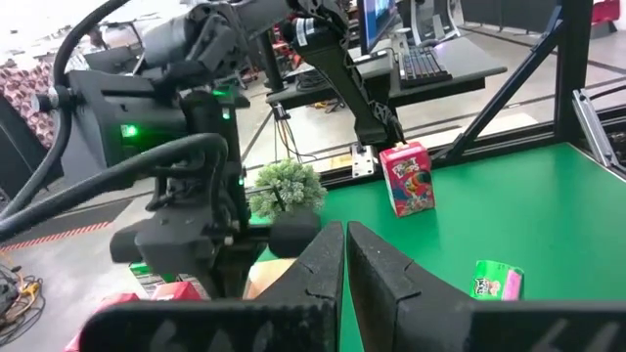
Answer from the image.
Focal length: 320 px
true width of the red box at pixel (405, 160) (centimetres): 7.9
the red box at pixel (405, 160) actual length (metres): 0.127
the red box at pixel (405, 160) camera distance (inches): 21.0
